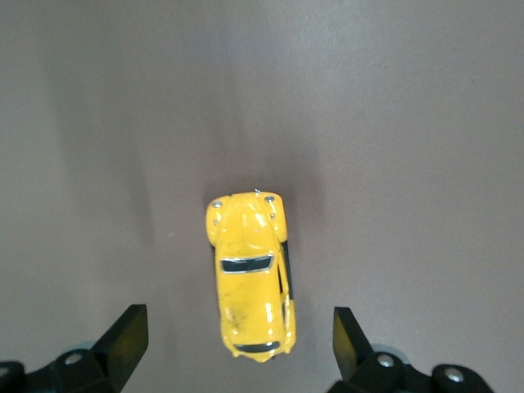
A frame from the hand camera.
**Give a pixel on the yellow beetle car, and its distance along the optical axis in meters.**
(x=250, y=273), 0.18 m

